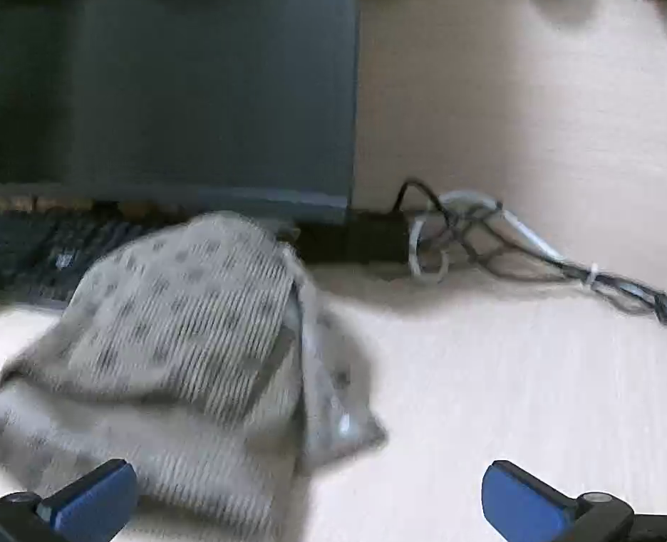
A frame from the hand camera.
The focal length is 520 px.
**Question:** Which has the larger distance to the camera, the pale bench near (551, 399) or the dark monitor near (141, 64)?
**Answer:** dark monitor

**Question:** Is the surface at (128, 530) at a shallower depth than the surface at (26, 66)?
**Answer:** yes

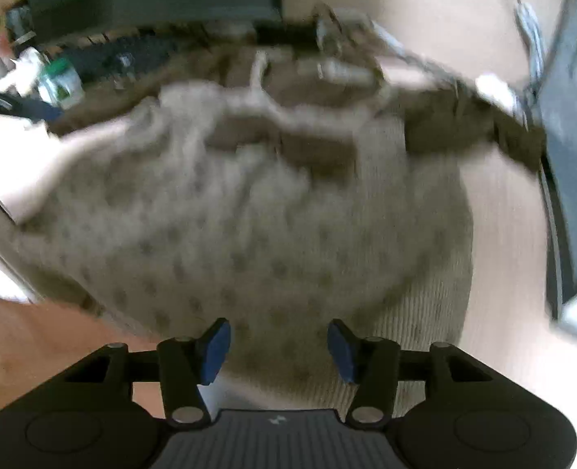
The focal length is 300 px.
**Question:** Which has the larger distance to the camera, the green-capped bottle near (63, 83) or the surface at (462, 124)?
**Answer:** green-capped bottle near (63, 83)

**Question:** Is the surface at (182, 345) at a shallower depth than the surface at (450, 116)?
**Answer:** yes

